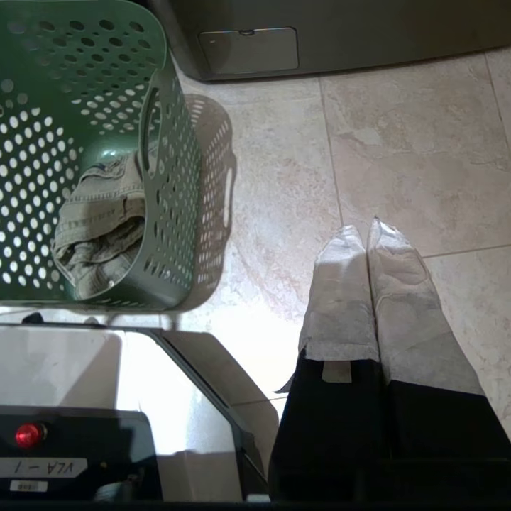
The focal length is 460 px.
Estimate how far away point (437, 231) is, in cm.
80.1
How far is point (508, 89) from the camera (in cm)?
86.0
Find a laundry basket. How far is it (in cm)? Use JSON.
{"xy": [49, 86], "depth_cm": 67.8}
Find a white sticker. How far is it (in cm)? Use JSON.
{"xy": [17, 485], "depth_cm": 47.9}
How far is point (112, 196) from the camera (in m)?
0.709
